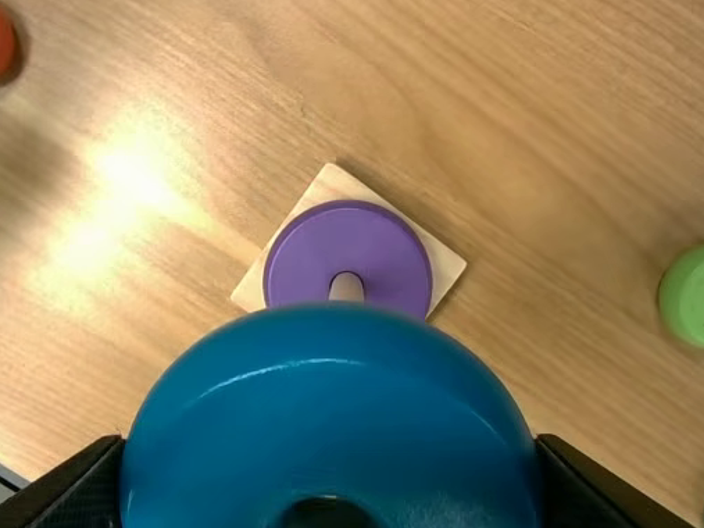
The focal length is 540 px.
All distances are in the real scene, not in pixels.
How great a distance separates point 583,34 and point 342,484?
0.861 feet

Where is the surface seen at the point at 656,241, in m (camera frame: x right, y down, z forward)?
(0.156, -0.012, 0.282)

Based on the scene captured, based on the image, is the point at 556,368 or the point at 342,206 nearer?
the point at 342,206

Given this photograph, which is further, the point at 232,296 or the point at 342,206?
the point at 232,296

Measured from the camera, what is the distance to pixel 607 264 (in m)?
0.283

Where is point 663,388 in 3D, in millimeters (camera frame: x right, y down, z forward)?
(167, 67, 294)

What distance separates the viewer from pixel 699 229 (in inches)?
11.08

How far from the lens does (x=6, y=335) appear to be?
0.927 feet

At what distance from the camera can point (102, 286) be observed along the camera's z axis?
0.918 feet

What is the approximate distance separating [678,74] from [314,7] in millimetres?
181

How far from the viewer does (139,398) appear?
28.9cm

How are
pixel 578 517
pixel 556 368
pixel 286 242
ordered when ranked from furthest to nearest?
pixel 556 368 > pixel 286 242 > pixel 578 517

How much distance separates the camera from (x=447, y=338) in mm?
84

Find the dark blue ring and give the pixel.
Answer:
(329, 432)

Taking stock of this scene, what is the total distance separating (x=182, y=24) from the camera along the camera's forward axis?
0.857 ft

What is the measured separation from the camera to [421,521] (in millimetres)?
79

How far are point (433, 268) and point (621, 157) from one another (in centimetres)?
11.1

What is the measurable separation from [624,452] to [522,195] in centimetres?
15.4

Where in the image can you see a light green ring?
[694,299]

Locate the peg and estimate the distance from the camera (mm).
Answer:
(347,286), 217 mm
